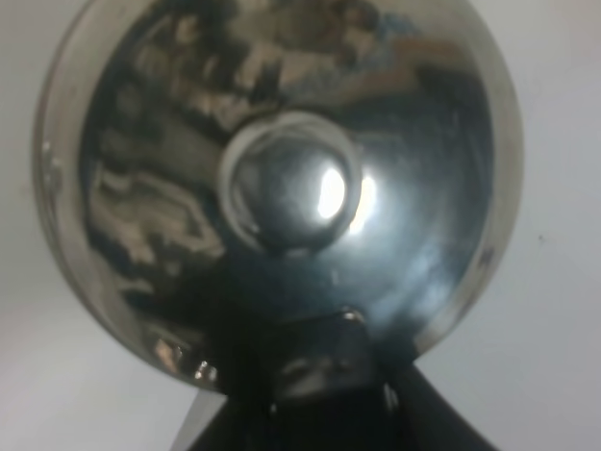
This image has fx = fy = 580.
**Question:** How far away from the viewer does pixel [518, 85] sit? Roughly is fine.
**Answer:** 28 cm

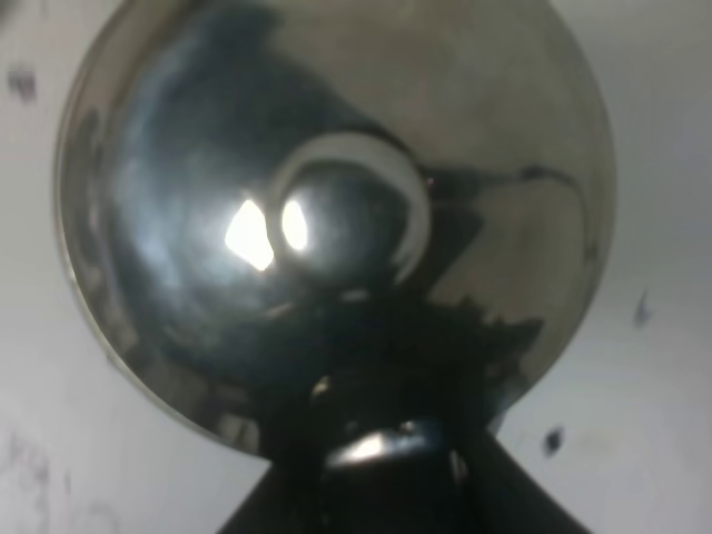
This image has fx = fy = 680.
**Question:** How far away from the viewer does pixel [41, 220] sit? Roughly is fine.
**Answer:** 25 cm

